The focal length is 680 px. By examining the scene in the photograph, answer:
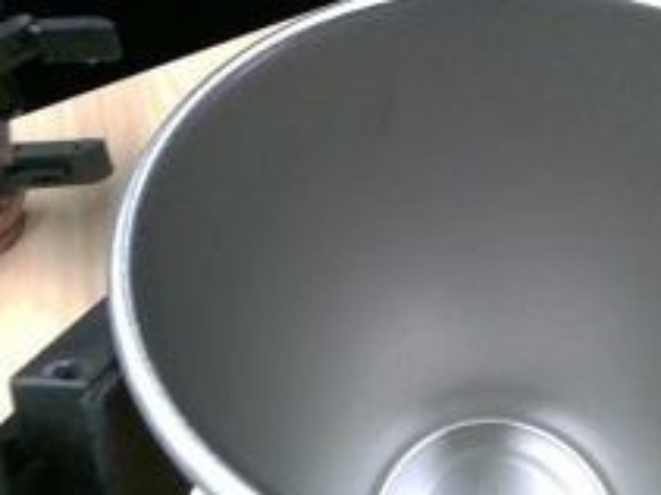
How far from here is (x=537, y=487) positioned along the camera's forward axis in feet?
0.401

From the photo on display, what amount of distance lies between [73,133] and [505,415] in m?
0.448

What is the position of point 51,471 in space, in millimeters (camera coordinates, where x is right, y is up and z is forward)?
(-27, -22, 72)

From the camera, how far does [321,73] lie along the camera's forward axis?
0.312ft

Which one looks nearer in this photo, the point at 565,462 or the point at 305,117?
the point at 305,117

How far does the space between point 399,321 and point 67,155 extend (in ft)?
0.852

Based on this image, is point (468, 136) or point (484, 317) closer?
point (468, 136)

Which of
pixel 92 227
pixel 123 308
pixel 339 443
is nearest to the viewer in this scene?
pixel 123 308

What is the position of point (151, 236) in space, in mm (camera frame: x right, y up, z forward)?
(-19, 1, 79)

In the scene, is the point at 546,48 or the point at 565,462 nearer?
the point at 546,48

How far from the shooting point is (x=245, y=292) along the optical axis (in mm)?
95

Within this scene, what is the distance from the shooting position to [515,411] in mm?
133

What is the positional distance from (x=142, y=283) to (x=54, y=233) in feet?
1.321

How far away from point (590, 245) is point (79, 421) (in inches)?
3.21

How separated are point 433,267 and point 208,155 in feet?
0.160

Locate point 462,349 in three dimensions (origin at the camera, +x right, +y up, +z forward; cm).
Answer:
(2.6, -2.0, 13.0)

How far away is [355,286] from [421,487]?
0.139 feet

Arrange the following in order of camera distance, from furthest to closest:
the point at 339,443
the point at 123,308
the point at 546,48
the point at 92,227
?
the point at 92,227 > the point at 339,443 > the point at 546,48 > the point at 123,308

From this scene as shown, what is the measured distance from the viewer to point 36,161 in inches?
13.42

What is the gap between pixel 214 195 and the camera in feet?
0.293

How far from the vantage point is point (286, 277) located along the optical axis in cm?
10.0

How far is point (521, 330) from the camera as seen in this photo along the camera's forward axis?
0.414 ft

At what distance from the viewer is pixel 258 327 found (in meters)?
0.096
